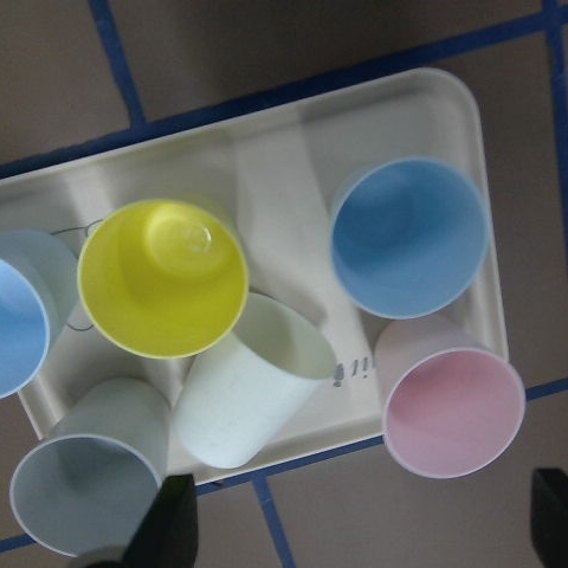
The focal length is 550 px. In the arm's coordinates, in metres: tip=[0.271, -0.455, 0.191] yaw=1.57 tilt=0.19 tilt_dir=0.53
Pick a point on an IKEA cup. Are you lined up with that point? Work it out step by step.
IKEA cup: pixel (411, 218)
Spot straight below the gripper: (309, 295)
Error right in the picture ≈ 0.060 m
Error up in the picture ≈ 0.048 m
Picture right, in the arm's axes = (cos(yaw), sin(yaw)) = (cos(1.57), sin(1.57)) = (0.001, 1.000)
Picture up, in the arm's axes = (-sin(yaw), cos(yaw)) = (-1.000, 0.001)
Move = error right × picture right + error up × picture up = 0.060 × (0.001, 1.000) + 0.048 × (-1.000, 0.001) = (-0.048, 0.060) m
Target = tip + move = (0.271, -0.455) + (-0.048, 0.060) = (0.223, -0.395) m
Distance to move = √((-0.048)² + 0.060²) = 0.077 m
Lined up (within 0.02 m)? 0.077 ≥ 0.02, so no
